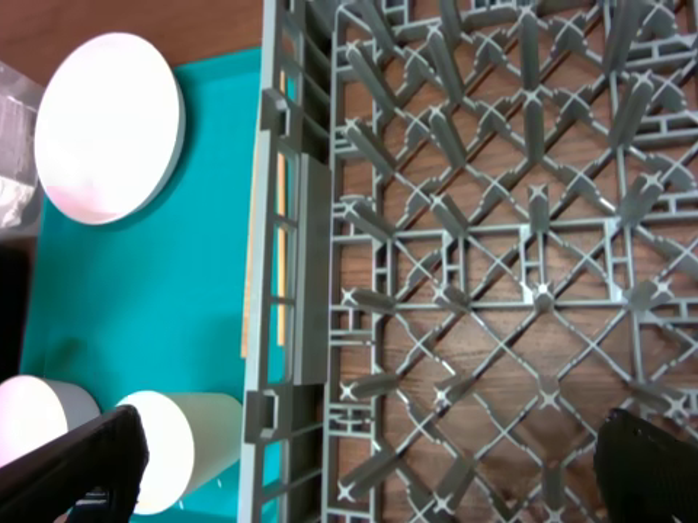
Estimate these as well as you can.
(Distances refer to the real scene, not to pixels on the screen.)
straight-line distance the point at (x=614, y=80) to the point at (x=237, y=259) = 318 millimeters.
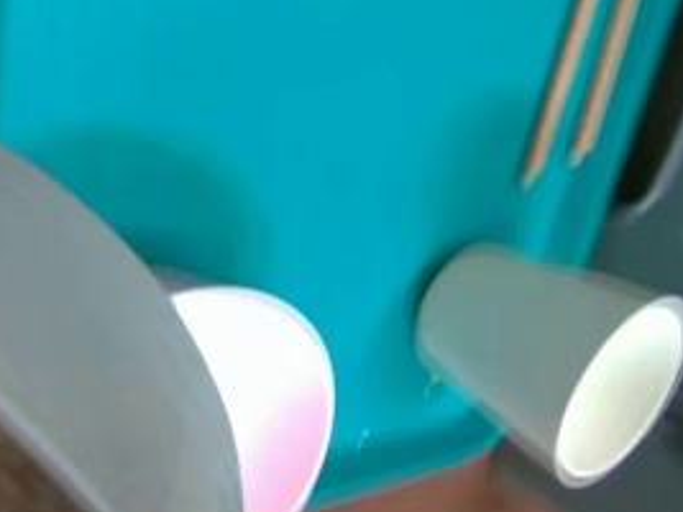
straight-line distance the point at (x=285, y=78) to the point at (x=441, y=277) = 127 millimeters.
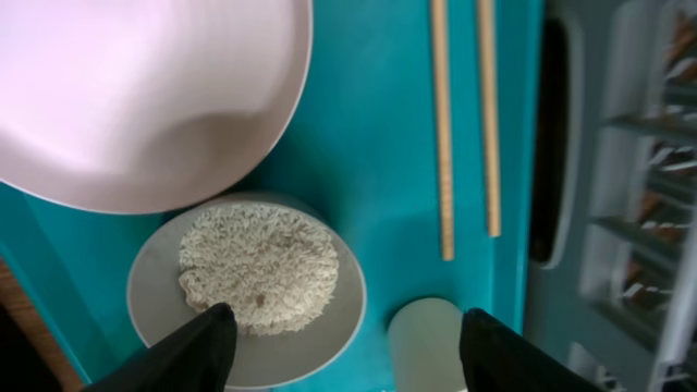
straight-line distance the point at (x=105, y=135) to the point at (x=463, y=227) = 215 millimeters.
